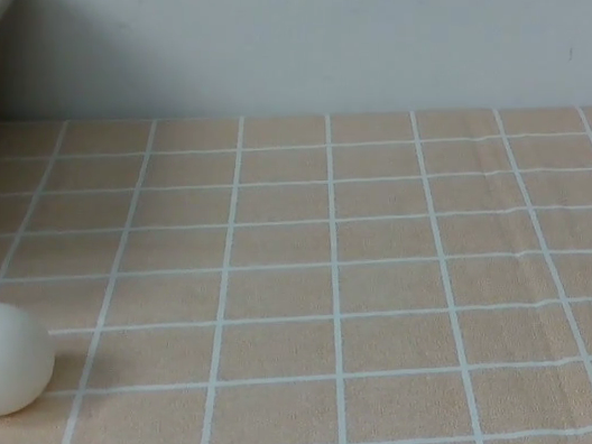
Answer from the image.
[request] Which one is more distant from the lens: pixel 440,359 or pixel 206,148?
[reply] Pixel 206,148.
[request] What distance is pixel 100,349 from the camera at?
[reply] 41.1cm.
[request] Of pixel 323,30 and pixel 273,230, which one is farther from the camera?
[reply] Pixel 323,30.
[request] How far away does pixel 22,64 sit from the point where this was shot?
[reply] 59.7cm.
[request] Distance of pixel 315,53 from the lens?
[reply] 58.3cm.
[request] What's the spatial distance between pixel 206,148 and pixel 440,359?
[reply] 22.2cm.
